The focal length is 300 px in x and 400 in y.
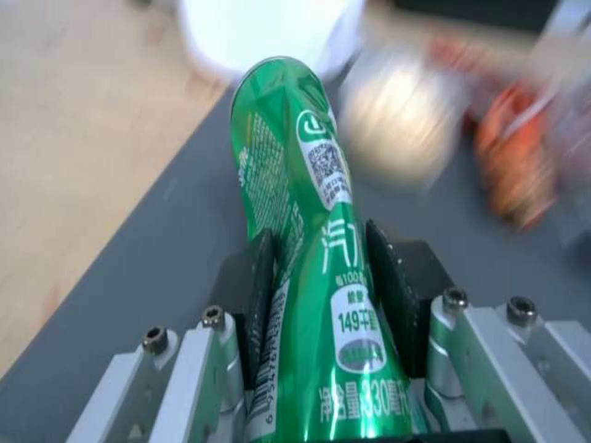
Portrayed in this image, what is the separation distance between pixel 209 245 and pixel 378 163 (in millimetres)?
119

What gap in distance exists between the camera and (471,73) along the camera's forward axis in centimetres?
28.2

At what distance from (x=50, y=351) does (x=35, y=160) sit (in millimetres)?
138

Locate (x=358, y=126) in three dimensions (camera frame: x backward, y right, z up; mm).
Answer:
(-210, 46, 52)

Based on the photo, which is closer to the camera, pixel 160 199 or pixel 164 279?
pixel 164 279

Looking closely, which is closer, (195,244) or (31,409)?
(31,409)

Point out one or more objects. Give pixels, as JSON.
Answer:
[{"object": "crushed green can", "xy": [308, 258]}]

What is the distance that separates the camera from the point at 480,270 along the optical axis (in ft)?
0.602

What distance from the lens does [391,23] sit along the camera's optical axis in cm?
47.0

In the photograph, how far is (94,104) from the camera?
27.1 cm

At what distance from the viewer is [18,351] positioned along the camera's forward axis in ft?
0.457

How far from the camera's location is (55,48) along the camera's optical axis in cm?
33.5

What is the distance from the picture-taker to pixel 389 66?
0.712ft

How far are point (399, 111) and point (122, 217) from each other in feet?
0.624

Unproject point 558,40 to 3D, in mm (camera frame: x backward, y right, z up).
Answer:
(-499, 447, 234)

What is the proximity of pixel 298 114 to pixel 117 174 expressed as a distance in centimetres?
16.0

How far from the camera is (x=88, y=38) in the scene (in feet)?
1.173

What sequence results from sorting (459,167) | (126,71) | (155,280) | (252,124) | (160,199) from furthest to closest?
1. (126,71)
2. (459,167)
3. (160,199)
4. (155,280)
5. (252,124)
